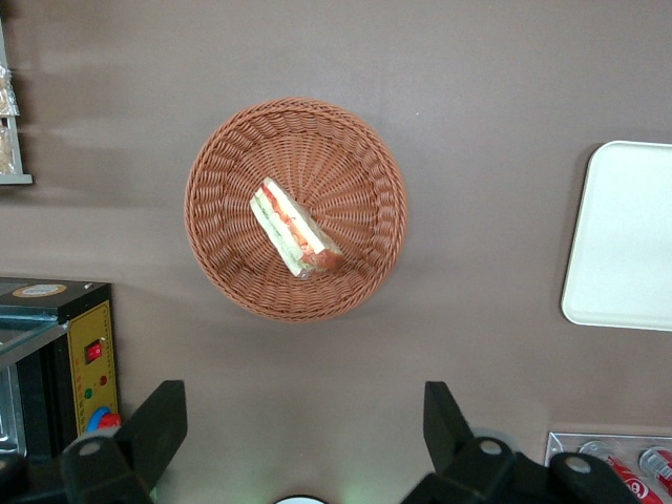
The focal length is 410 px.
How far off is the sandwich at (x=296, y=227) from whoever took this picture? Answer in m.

Maybe 0.490 m.

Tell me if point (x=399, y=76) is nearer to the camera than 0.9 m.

Yes

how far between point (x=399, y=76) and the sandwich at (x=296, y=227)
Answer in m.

About 0.250 m, straight-line.

